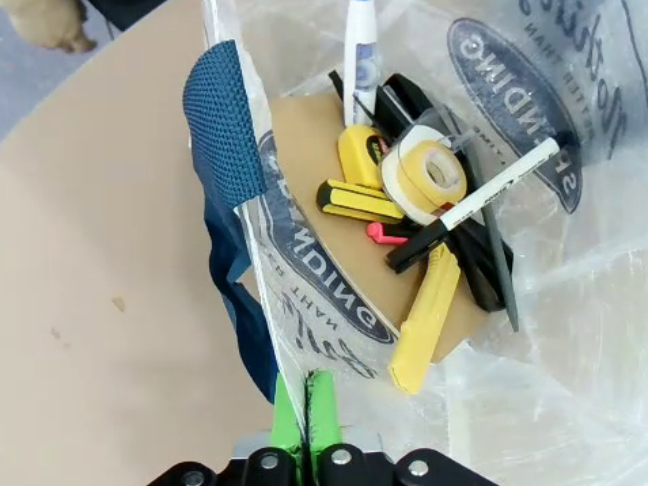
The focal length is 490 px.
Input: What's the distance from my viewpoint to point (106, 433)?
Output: 33.1 cm.
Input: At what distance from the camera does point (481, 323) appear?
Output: 31.6 cm.
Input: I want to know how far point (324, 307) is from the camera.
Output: 23.7 cm.
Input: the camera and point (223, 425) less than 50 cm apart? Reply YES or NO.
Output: YES.
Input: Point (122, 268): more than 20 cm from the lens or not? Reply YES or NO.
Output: YES.
